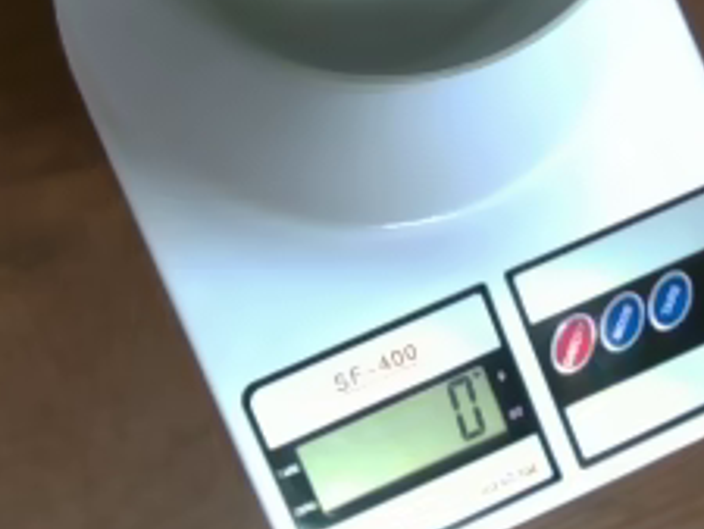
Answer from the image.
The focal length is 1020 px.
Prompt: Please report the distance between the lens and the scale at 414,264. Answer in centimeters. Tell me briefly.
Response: The camera sees the scale at 414,264 at a depth of 25.6 cm.

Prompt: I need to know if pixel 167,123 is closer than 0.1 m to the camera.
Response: no

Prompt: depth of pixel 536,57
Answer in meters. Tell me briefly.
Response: Seen from the camera, pixel 536,57 lies at a depth of 0.251 m.

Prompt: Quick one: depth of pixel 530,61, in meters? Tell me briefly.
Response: In camera coordinates, pixel 530,61 has a depth of 0.251 m.

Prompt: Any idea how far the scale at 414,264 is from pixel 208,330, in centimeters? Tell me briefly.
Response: The 3D distance between the scale at 414,264 and pixel 208,330 comes to 5.4 cm.

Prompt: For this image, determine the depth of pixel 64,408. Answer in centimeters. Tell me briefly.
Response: Pixel 64,408 appears at a camera distance of 26.6 cm.

